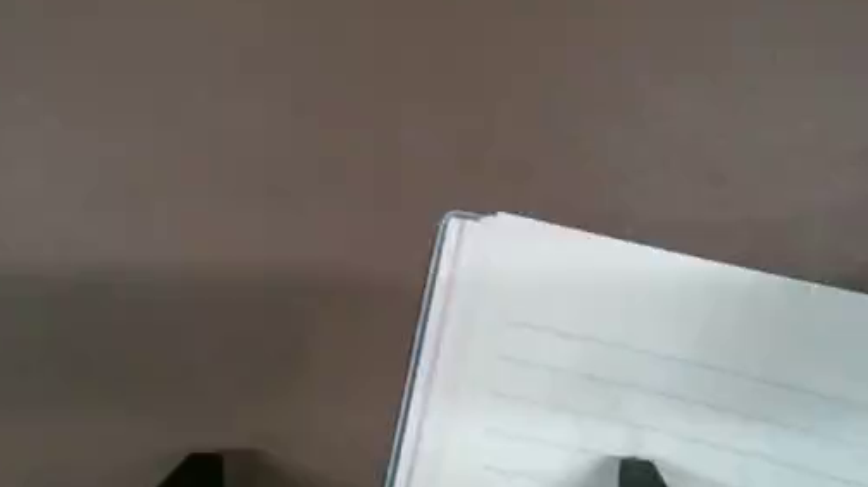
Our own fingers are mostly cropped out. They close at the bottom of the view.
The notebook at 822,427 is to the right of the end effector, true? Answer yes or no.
Yes
